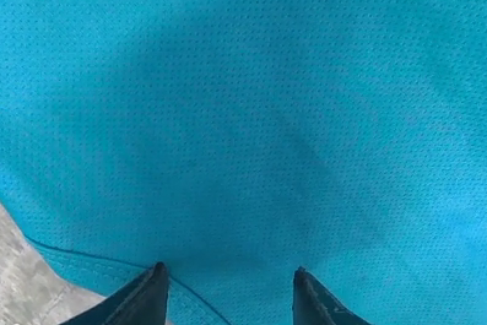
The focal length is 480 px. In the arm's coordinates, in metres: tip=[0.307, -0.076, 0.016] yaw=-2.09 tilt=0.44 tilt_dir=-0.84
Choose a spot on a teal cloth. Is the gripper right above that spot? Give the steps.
Teal cloth: at (395, 109)
Where the gripper would land: (227, 268)
Error right in the image ≈ 0.048 m
Error up in the image ≈ 0.051 m
Image right, in the arm's axes = (cos(yaw), sin(yaw)) = (cos(-2.09), sin(-2.09)) = (-0.496, -0.868)
Image up, in the arm's axes = (-sin(yaw), cos(yaw)) = (0.868, -0.496)
Move = error right × image right + error up × image up = 0.048 × (-0.496, -0.868) + 0.051 × (0.868, -0.496) = (0.020, -0.067) m
Goal = tip + move = (0.307, -0.076) + (0.020, -0.067) = (0.327, -0.143) m
Length of the move = √(0.020² + (-0.067)²) = 0.070 m
Lined up (within 0.02 m)? 0.070 ≥ 0.02, so no
